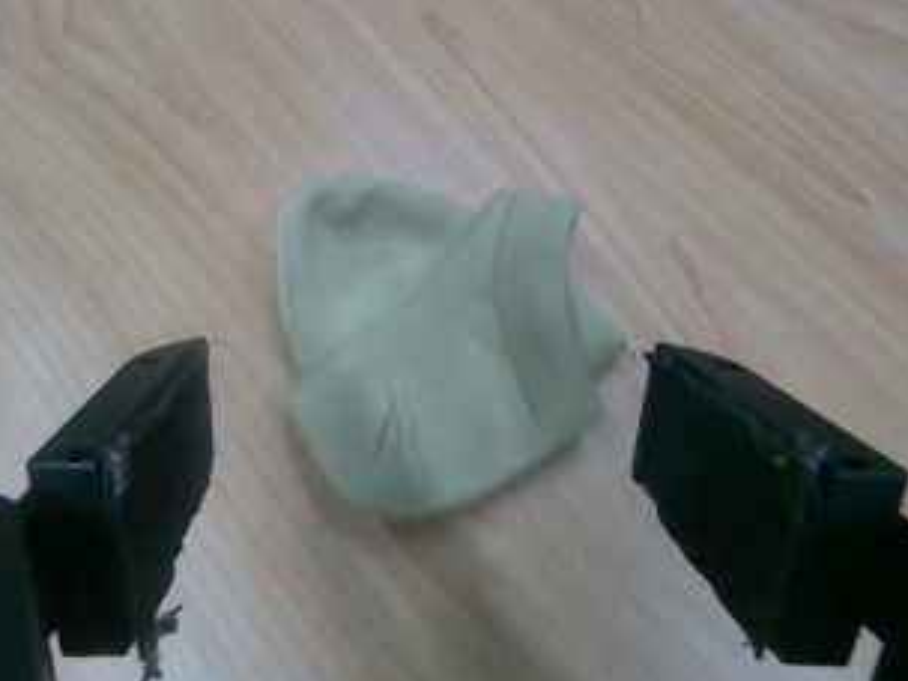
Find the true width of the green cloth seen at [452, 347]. 8.6 centimeters
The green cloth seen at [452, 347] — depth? 16.9 centimeters
